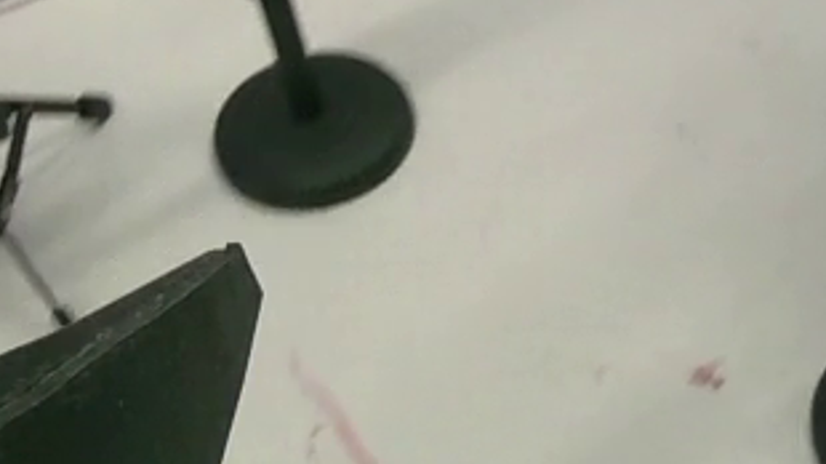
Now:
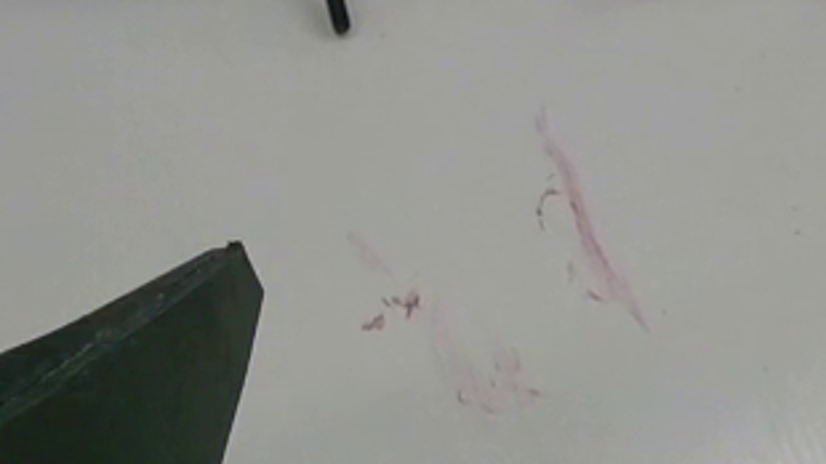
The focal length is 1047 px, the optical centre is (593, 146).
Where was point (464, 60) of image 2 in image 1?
hidden
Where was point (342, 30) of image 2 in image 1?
hidden
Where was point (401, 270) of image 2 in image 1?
out of view
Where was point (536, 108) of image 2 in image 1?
[285, 352]
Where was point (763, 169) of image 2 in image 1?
[508, 332]
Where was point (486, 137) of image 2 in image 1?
[244, 399]
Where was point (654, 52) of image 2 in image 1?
[382, 257]
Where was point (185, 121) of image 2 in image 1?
out of view
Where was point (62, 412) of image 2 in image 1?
on the gripper
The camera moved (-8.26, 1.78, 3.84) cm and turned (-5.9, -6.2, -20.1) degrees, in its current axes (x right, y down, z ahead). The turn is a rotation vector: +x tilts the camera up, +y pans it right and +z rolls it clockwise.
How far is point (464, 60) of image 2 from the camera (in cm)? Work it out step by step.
In image 1: hidden, so can't triangulate
Depth ≈ 48.3 cm
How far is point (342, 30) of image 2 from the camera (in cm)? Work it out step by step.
In image 1: hidden, so can't triangulate
Depth ≈ 48.0 cm
